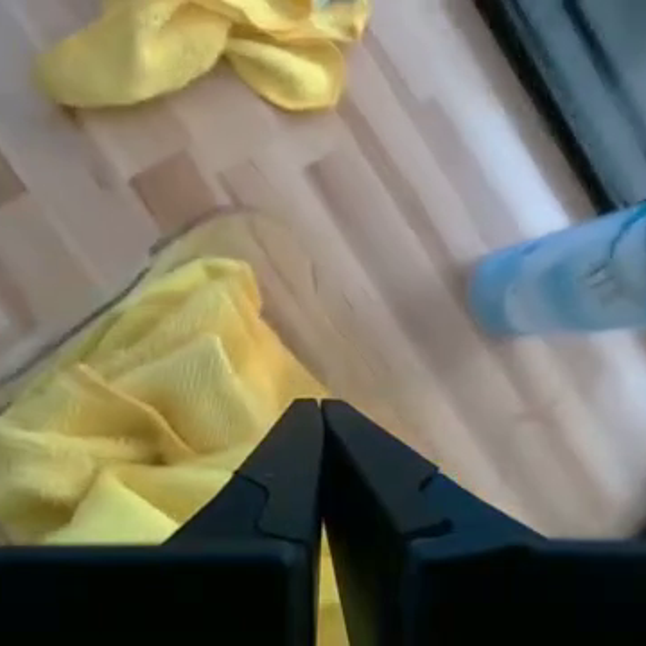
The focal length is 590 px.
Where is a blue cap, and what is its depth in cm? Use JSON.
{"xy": [499, 291], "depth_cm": 34.4}
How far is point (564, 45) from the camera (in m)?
0.423
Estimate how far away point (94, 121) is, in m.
0.303
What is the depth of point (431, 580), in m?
0.053
